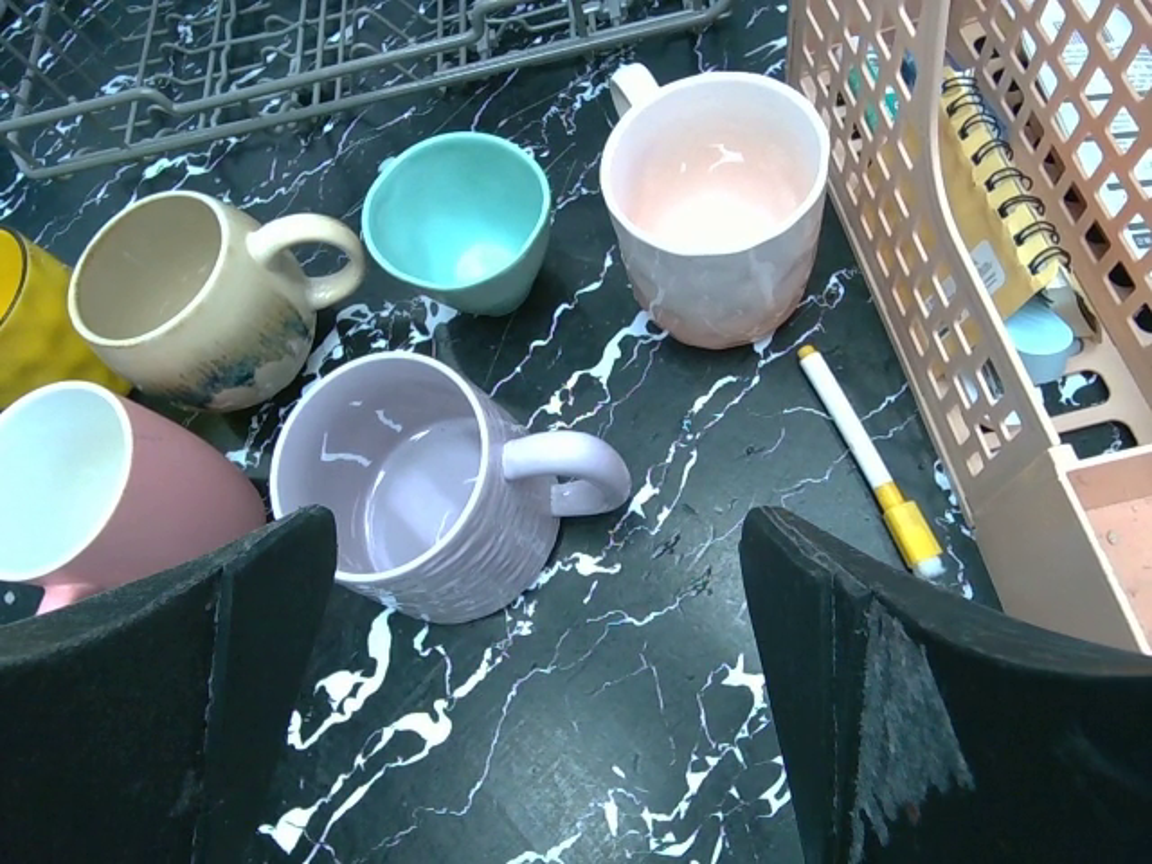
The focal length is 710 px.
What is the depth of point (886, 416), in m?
0.312
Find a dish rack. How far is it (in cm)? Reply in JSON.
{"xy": [130, 98], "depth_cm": 35.6}
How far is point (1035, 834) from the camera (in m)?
0.064
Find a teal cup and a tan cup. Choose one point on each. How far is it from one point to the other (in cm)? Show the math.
Teal cup: at (458, 207), depth ≈ 37.1 cm
Tan cup: at (170, 260), depth ≈ 35.8 cm
Gap in the image plane ≈ 14.8 cm
Depth gap = 37.1 - 35.8 = 1.3 cm
Distance = √(gap in the image plane² + depth gap²) = √(14.8² + 1.3²) = 14.9 cm
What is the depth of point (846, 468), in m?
0.309
